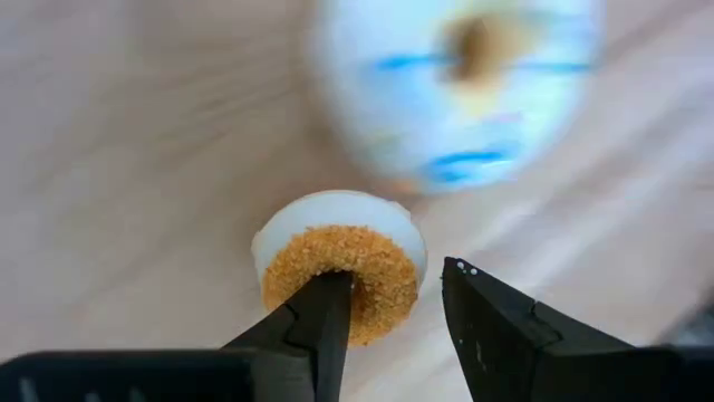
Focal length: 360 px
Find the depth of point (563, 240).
20.8 cm
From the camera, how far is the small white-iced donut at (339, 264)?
8.9 cm
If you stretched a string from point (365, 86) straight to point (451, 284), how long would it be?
5.8 cm
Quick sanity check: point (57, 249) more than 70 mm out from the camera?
yes
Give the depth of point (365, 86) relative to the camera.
9.9 cm
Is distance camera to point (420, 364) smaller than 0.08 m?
no
